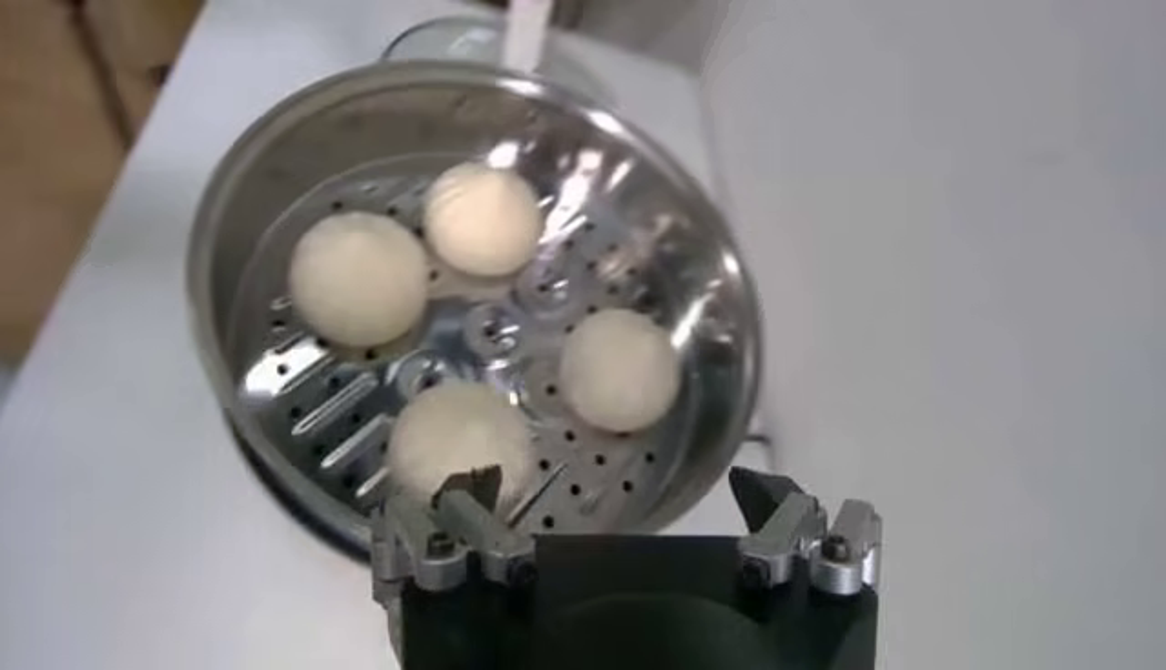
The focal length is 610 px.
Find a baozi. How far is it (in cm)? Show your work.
Location: (620, 370)
Edges: (619, 308), (619, 432)
Apparent size = 432 - 308 = 124 px
True size ~ 7.6 cm
Distance = focal length * true size / apparent size = 610 * 7.6 / 124 = 37.4 cm
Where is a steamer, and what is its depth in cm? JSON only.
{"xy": [715, 294], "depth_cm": 37.8}
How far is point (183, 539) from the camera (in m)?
0.39
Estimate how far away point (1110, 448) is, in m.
0.31
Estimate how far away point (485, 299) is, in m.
0.38
